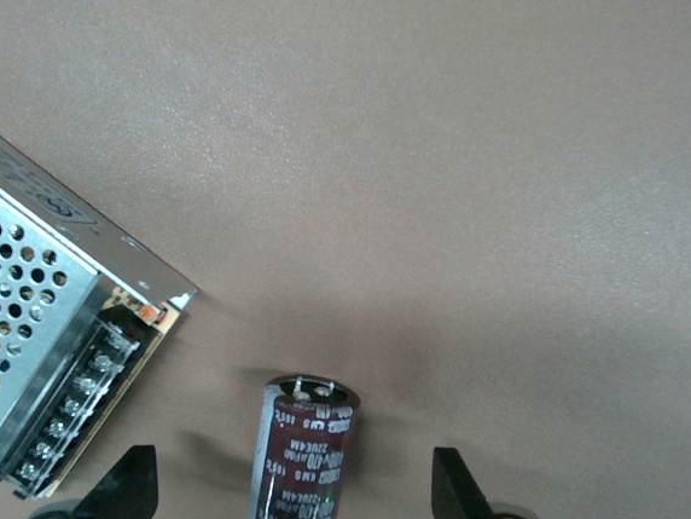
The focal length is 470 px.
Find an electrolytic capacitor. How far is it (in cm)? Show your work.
Pixel: (300, 463)
Opposite edges: (255, 453), (342, 471)
Size in the image = √((342 - 255)² + (471 - 453)²) = 89 px
Real size ≈ 2.8 cm
Depth = focal length · real size / size in the image = 470 · 2.8 / 89 = 14.8 cm
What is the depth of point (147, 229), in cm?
15.9
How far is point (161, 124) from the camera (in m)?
0.154
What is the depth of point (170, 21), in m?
0.149
